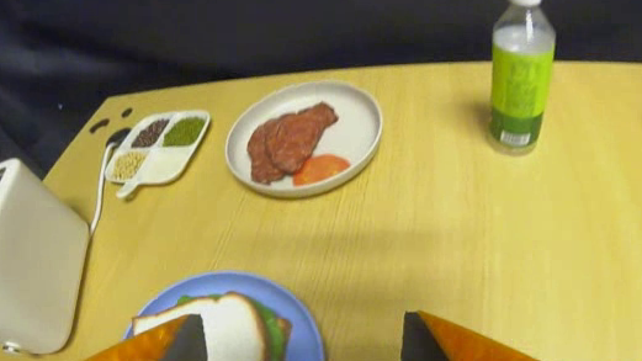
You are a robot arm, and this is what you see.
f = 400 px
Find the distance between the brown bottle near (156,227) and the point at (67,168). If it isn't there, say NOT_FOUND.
NOT_FOUND

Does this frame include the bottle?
yep

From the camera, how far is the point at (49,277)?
~14.3in

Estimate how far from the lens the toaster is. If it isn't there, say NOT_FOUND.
~12.0in

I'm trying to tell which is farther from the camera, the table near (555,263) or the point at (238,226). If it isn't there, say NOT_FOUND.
the point at (238,226)

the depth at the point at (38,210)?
~15.0in

